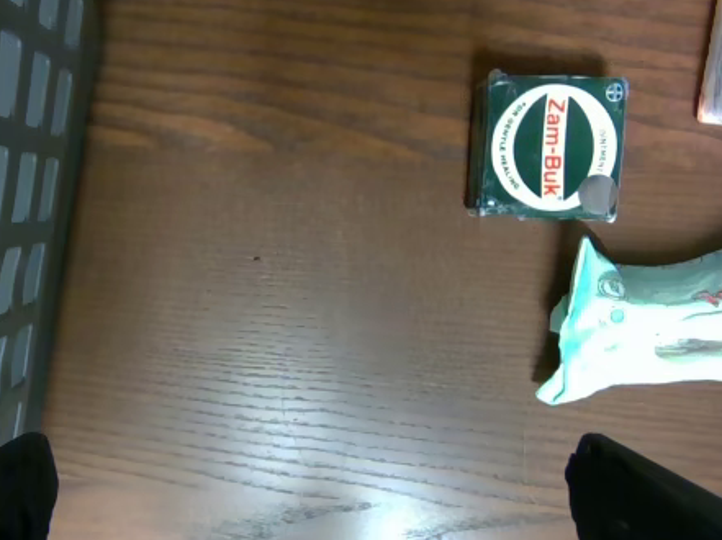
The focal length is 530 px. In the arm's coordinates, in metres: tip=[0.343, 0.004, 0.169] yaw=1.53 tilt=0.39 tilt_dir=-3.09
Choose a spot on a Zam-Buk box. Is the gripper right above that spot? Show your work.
Zam-Buk box: at (547, 144)
Spot straight below the gripper: (316, 319)
Offset right in the picture ≈ 0.102 m
Offset up in the picture ≈ 0.084 m
Picture right, in the arm's axes = (cos(yaw), sin(yaw)) = (cos(1.53), sin(1.53)) = (0.041, 0.999)
Picture up, in the arm's axes = (-sin(yaw), cos(yaw)) = (-0.999, 0.041)
Move = offset right × picture right + offset up × picture up = 0.102 × (0.041, 0.999) + 0.084 × (-0.999, 0.041) = (-0.080, 0.105) m
New position = tip + move = (0.343, 0.004) + (-0.080, 0.105) = (0.263, 0.109) m
Distance to move = √((-0.080)² + 0.105²) = 0.132 m
Lined up (within 0.02 m)? 0.132 ≥ 0.02, so no
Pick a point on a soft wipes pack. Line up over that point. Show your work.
Soft wipes pack: at (683, 315)
Spot straight below the gripper: (316, 319)
Offset right in the picture ≈ 0.158 m
Offset up in the picture ≈ 0.011 m
Picture right, in the arm's axes = (cos(yaw), sin(yaw)) = (cos(1.53), sin(1.53)) = (0.041, 0.999)
Picture up, in the arm's axes = (-sin(yaw), cos(yaw)) = (-0.999, 0.041)
Move = offset right × picture right + offset up × picture up = 0.158 × (0.041, 0.999) + 0.011 × (-0.999, 0.041) = (-0.005, 0.158) m
New position = tip + move = (0.343, 0.004) + (-0.005, 0.158) = (0.338, 0.162) m
Distance to move = √((-0.005)² + 0.158²) = 0.158 m
Lined up before the move (within 0.02 m)? 0.158 ≥ 0.02, so no
